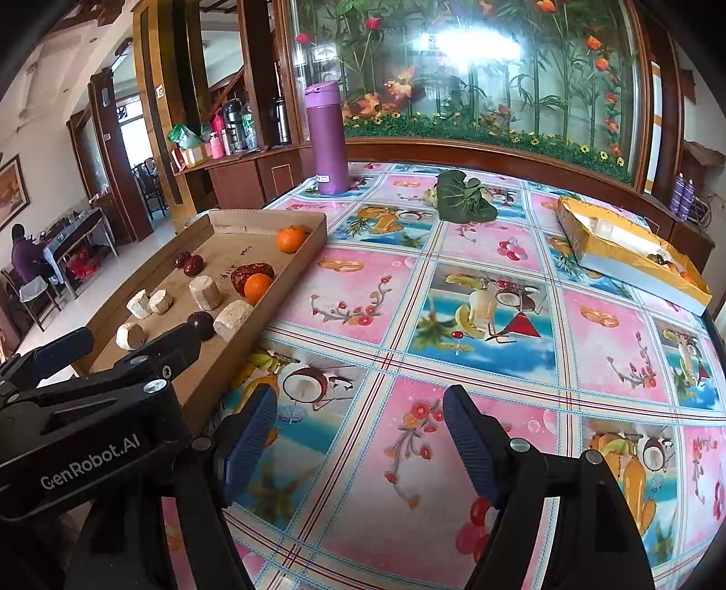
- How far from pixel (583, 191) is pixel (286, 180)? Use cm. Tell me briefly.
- Measured point to point, pixel (286, 180) and pixel (583, 191) are 154 centimetres apart.
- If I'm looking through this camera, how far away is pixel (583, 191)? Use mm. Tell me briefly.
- Pixel (583, 191) appears at a camera distance of 870 millimetres.
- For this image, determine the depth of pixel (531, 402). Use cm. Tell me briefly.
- Pixel (531, 402) appears at a camera distance of 16 centimetres.
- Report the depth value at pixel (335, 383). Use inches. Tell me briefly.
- From where the picture was taken, pixel (335, 383) is about 8 inches away.
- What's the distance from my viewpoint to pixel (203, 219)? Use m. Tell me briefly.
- Pixel (203, 219) is at a depth of 0.36 metres.
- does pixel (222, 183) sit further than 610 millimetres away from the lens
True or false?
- True
